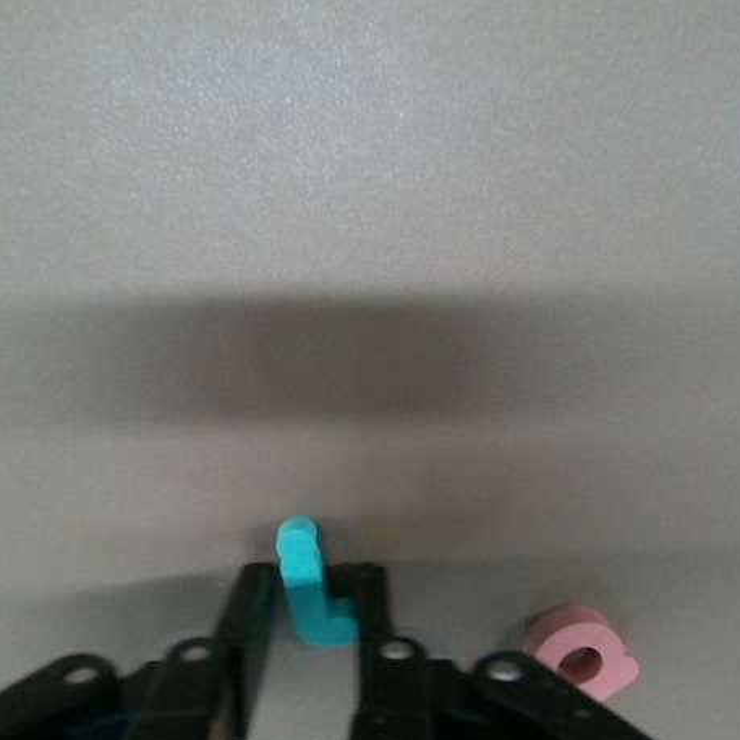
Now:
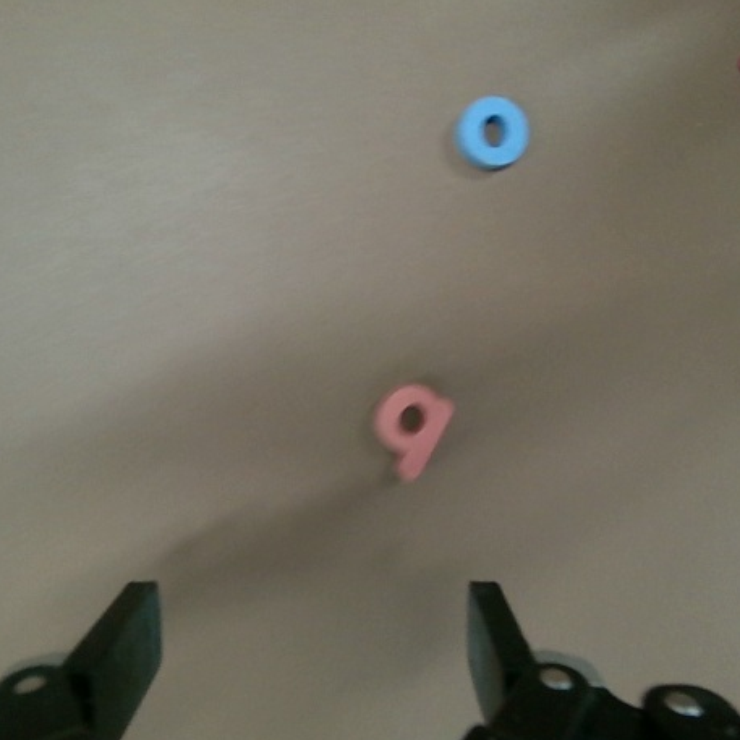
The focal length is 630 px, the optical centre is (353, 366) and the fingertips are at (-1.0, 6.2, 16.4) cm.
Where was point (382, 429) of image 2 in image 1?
[541, 657]
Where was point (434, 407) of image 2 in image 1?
[614, 662]
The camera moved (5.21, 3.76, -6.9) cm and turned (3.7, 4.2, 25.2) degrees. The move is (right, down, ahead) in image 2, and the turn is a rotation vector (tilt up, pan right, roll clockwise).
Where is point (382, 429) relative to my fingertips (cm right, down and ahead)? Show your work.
Same point in image 1: (541, 657)
Lens distortion: small
With the camera's turn undone = (541, 657) rotated by (-3.7, -4.2, -25.2) degrees = (611, 599)
Parallax in x = 611 - 382 = 229 px
Pixels from centre = 611 - 353 = 258 px
Depth = (focal length × move right - pixels from centre × move ahead) / parallax = (630 × 5.21 - 258 × (-6.9)) / 229 = (3282.3 - (-1780.2)) / 229 = 5062.5 / 229 = 22.1 cm
Right of the camera = (x - centre x) × depth / focal length = (382 - 353) × 22.1 / 630 = 1.0 cm
Down from the camera = (y - centre y) × depth / focal length = (429 - 366) × 22.1 / 630 = 2.2 cm
From the fingertips = (right, down, depth) - fingertips = (1.0, 2.2, 22.1) - (-1.0, 6.2, 16.4) = (2.0, -4.0, 5.7) cm
Would closing now pinch that exact spot? no
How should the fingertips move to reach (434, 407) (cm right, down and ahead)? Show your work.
Same point in image 1: (614, 662)
Lens distortion: small
With the camera's turn undone = (614, 662) rotated by (-3.7, -4.2, -25.2) degrees = (676, 570)
Parallax in x = 676 - 434 = 242 px
Pixels from centre = 676 - 353 = 323 px
Depth = (focal length × move right - pixels from centre × move ahead) / parallax = (630 × 5.21 - 323 × (-6.9)) / 242 = (3282.3 - (-2228.7)) / 242 = 5511 / 242 = 22.8 cm
Right of the camera = (x - centre x) × depth / focal length = (434 - 353) × 22.8 / 630 = 2.9 cm
Down from the camera = (y - centre y) × depth / focal length = (407 - 366) × 22.8 / 630 = 1.5 cm
From the fingertips = (right, down, depth) - fingertips = (2.9, 1.5, 22.8) - (-1.0, 6.2, 16.4) = (3.9, -4.7, 6.4) cm
Would closing now pinch that exact spot? no
